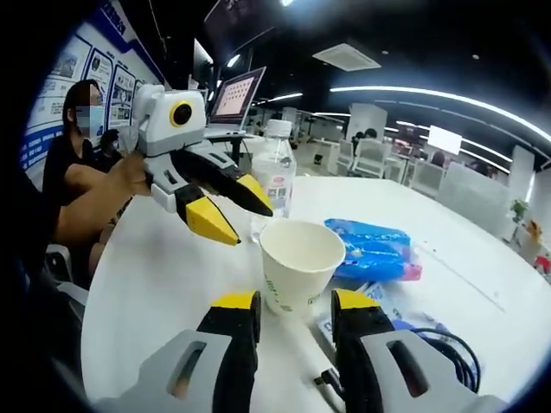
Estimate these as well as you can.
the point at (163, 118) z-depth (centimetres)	14
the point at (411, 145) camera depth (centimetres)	251
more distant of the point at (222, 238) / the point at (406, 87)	point at (406, 87)
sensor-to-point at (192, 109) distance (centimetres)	16
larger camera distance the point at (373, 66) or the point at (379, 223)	point at (373, 66)
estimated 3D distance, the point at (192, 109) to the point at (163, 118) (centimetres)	3
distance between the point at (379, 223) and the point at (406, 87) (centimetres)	420
